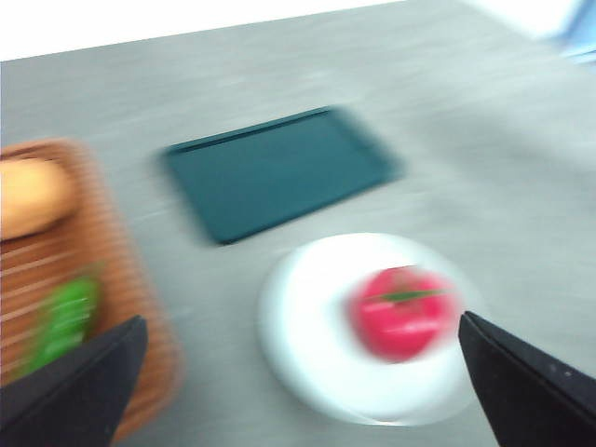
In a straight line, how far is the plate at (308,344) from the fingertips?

25.5 cm.

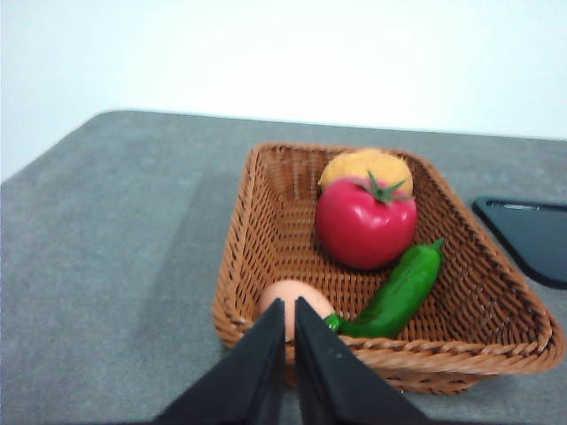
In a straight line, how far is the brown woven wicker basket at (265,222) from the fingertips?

23.2 cm.

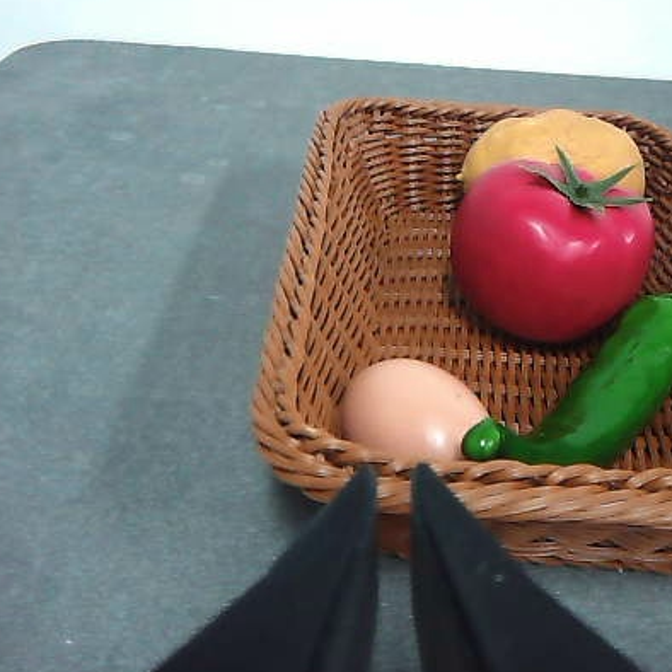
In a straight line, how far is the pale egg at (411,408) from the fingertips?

11.8 cm.

